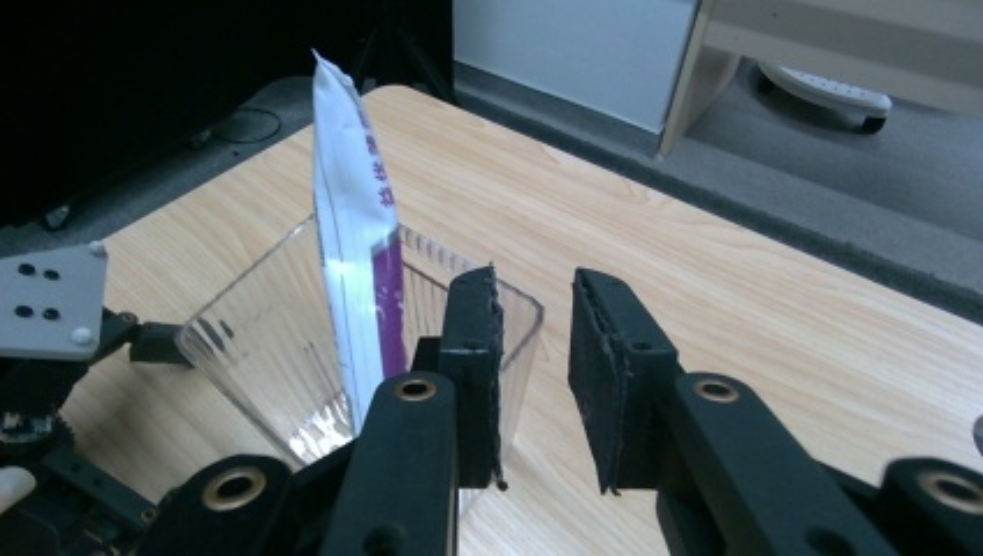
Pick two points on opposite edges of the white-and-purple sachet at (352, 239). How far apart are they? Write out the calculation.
Actual size ≈ 3.1 cm
Opposite edges: (321, 243), (397, 235)
Apparent size = √((397 - 321)² + (243 - 235)²) = 76 px
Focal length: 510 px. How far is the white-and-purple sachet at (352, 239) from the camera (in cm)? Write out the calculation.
Depth = focal length × actual size / apparent size = 510 × 3.1 / 76 = 20.8 cm
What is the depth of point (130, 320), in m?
0.263
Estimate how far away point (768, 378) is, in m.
0.295
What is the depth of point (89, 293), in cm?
18.5
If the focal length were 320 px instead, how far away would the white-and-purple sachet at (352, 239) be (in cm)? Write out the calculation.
Depth = focal length × actual size / apparent size = 320 × 3.1 / 76 = 13.1 cm
